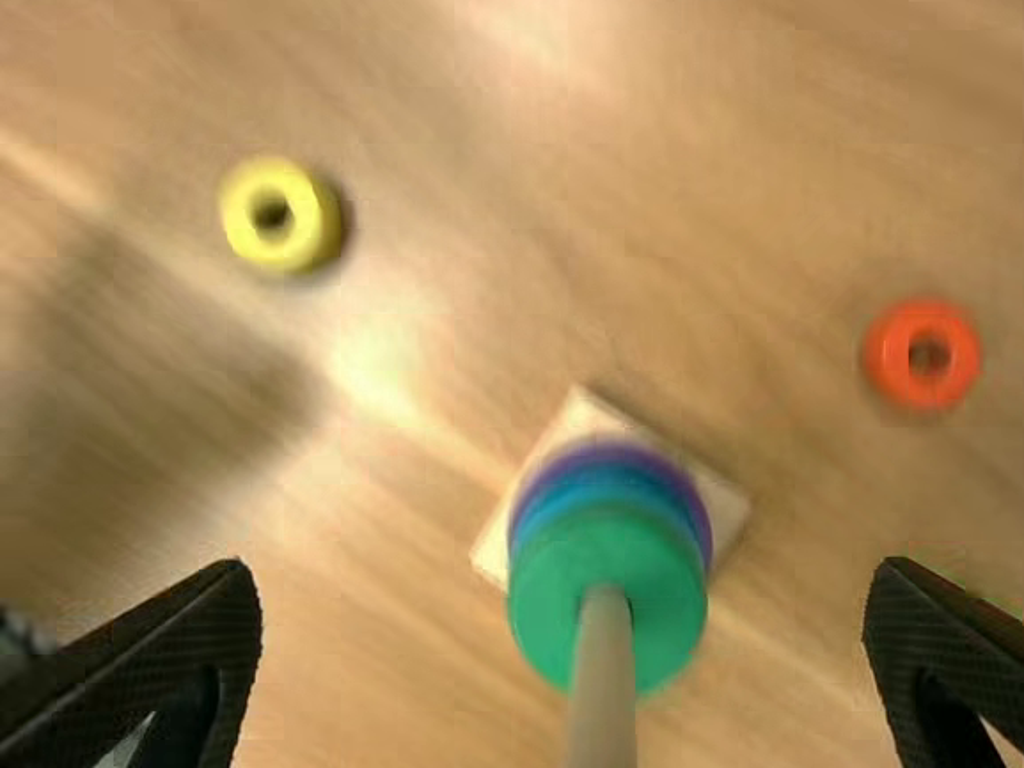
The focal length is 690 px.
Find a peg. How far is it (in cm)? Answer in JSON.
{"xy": [604, 678], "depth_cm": 15.1}
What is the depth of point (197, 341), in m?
0.306
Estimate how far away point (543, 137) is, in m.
0.295
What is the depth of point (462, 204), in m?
0.298
